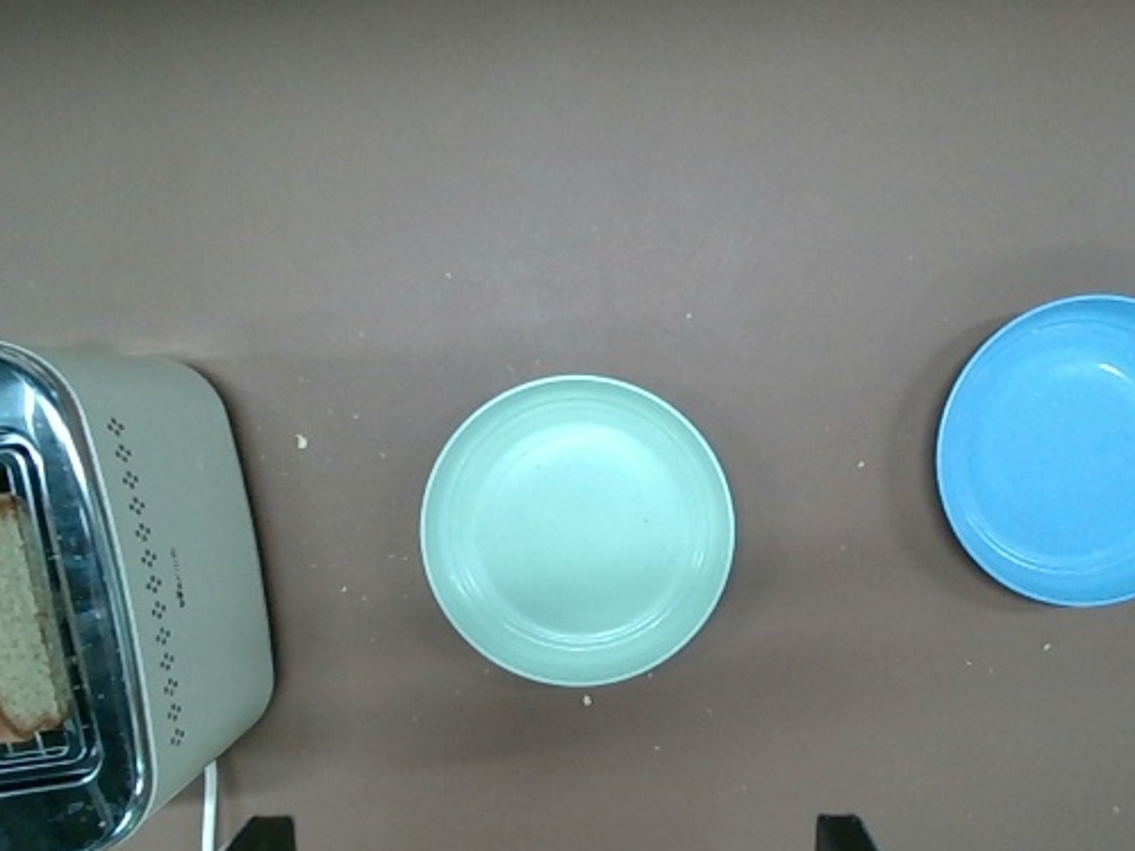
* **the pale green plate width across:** 19.9 cm
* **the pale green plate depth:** 57.7 cm
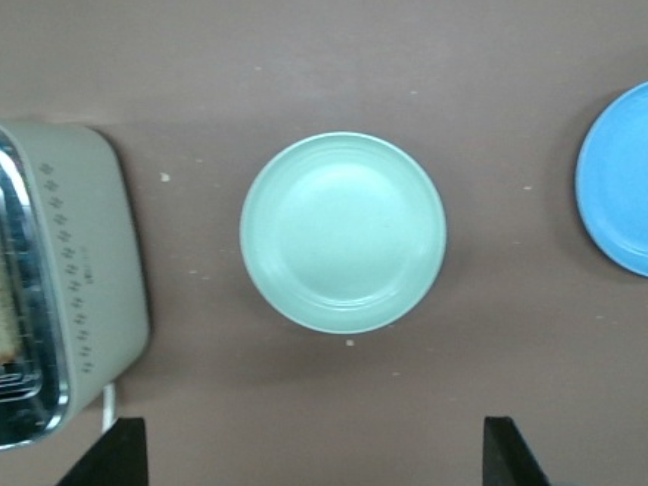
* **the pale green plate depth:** 57.8 cm
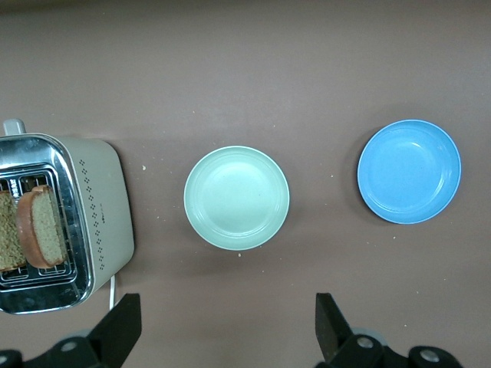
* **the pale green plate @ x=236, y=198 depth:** 57.9 cm
